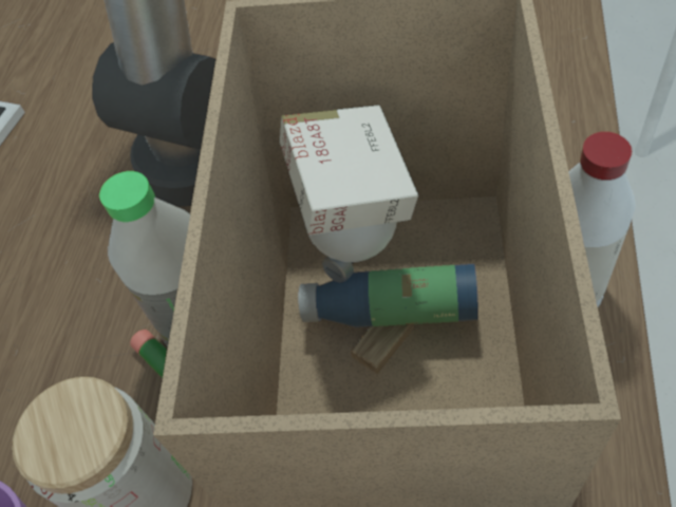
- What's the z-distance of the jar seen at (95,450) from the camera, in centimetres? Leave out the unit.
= 41.2
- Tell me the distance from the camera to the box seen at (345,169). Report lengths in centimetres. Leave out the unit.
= 46.4
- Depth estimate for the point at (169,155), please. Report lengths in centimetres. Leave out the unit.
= 64.9
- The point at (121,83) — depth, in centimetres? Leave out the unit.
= 59.4
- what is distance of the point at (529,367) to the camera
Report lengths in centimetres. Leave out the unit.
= 49.2
